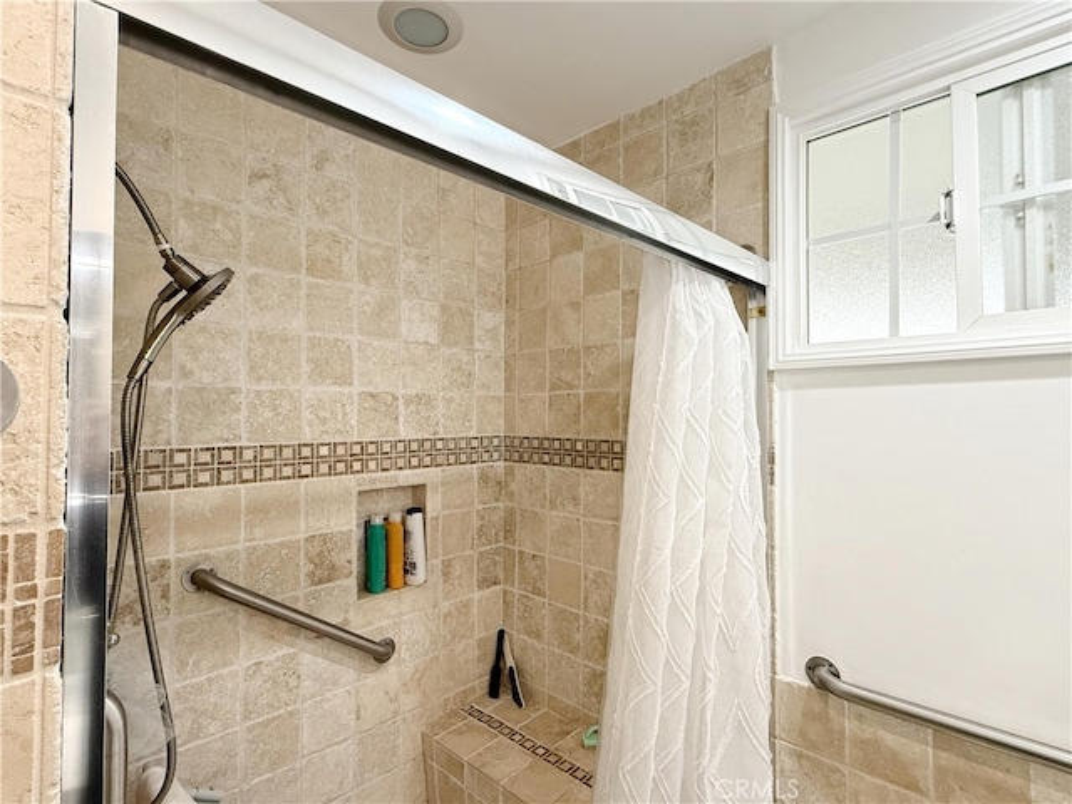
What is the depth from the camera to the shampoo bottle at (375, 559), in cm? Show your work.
Opposite edges: (376, 515), (375, 594)
Real size across the view ~ 22.2 cm
Size in the image = sqrt((376 - 375)**2 + (594 - 515)**2) = 79 px
Focal length ~ 540 px
Distance from the camera = focal length * real size / size in the image = 540 * 22.2 / 79 = 151.7 cm
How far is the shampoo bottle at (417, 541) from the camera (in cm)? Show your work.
Opposite edges: (415, 506), (416, 586)
Real size across the view ~ 23.4 cm
Size in the image = sqrt((416 - 415)**2 + (586 - 506)**2) = 80 px
Distance from the camera = focal length * real size / size in the image = 540 * 23.4 / 80 = 157.9 cm
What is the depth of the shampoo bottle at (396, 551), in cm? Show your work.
Opposite edges: (395, 512), (395, 590)
Real size across the view ~ 22.6 cm
Size in the image = 590 - 512 = 78 px
Distance from the camera = focal length * real size / size in the image = 540 * 22.6 / 78 = 156.5 cm
